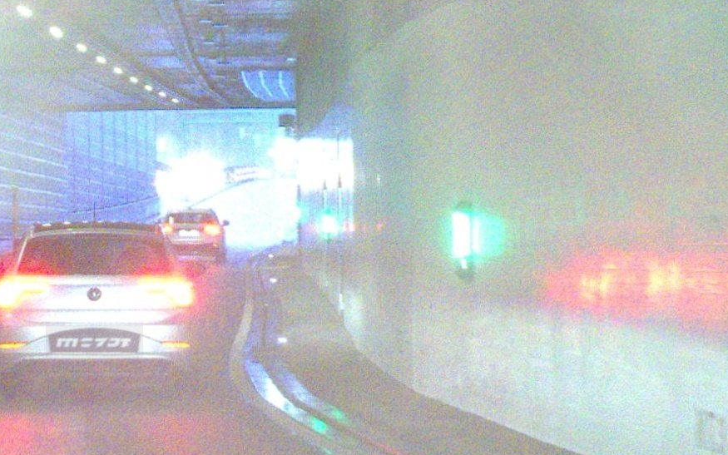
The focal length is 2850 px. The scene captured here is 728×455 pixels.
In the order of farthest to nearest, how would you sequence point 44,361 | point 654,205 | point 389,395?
point 389,395 > point 44,361 > point 654,205

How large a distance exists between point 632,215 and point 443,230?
645cm

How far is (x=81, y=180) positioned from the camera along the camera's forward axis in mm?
22327

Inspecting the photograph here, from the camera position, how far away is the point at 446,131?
74.0 ft

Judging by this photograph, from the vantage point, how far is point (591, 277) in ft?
57.3

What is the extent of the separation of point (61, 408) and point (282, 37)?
38.4 metres

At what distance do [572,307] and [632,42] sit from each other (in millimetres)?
2250

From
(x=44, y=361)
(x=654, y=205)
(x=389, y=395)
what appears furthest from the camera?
(x=389, y=395)

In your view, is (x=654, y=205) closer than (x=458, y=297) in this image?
Yes

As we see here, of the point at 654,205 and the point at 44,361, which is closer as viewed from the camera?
the point at 654,205

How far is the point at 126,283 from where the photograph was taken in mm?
22242

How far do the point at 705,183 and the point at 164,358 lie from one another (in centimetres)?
826

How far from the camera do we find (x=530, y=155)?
1919 cm

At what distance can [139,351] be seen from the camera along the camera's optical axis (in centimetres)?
2209

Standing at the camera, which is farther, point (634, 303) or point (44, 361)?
point (44, 361)

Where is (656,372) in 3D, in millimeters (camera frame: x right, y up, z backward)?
(1634, -804, -15902)

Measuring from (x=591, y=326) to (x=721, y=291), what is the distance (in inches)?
117

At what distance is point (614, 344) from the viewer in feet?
55.6

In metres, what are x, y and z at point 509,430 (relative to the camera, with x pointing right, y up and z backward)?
(1.01, -1.39, -19.68)

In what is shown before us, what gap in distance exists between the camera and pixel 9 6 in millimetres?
47320

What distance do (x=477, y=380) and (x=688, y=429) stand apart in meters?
6.27

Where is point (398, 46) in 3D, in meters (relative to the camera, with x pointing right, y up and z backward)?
(0.32, 1.70, -27.08)

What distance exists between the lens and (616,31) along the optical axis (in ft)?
54.7
